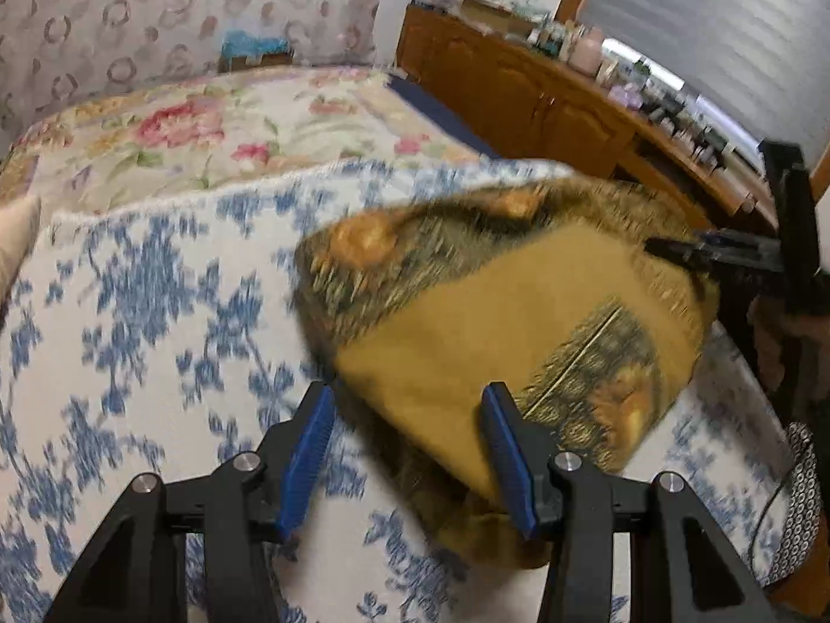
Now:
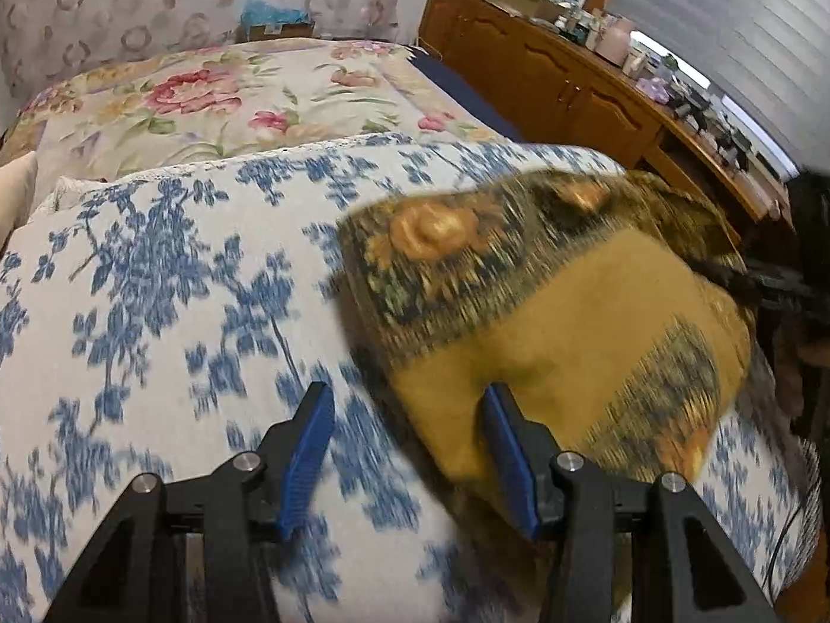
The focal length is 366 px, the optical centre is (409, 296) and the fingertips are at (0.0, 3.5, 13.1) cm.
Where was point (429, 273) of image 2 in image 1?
[362, 273]
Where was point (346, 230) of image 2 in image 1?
[300, 250]
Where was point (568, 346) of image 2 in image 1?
[498, 335]
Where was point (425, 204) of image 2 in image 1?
[360, 221]
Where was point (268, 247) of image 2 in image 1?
[242, 271]
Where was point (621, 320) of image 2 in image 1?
[555, 312]
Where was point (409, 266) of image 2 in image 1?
[344, 268]
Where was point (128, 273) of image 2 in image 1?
[127, 296]
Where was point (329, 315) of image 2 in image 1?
[291, 324]
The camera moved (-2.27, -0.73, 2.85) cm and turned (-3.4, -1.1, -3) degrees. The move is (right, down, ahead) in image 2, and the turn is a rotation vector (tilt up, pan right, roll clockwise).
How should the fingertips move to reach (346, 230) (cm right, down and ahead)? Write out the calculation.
Match in image 1: (300, 250)
Lens distortion: too large to triangulate
Depth ≈ 15.1 cm
Right of the camera = (x - centre x) × depth / focal length = (346 - 409) × 15.1 / 366 = -2.6 cm
Down from the camera = (y - centre y) × depth / focal length = (230 - 296) × 15.1 / 366 = -2.7 cm
From the fingertips = (right, down, depth) - fingertips = (-2.6, -2.7, 15.1) - (0.0, 3.5, 13.1) = (-2.6, -6.2, 2.0) cm
Would the fingertips close on that exact spot? no
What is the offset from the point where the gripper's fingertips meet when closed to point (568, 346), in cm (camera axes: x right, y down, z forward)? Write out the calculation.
Match in image 1: (498, 335)
Lens distortion: too large to triangulate
Depth ≈ 12.6 cm
Right of the camera ≈ 5.9 cm
Down from the camera ≈ 1.8 cm
From the fingertips = (right, down, depth) - fingertips = (5.9, 1.8, 12.6) - (0.0, 3.5, 13.1) = (5.9, -1.7, -0.5) cm
Would the fingertips close on that exact spot? no
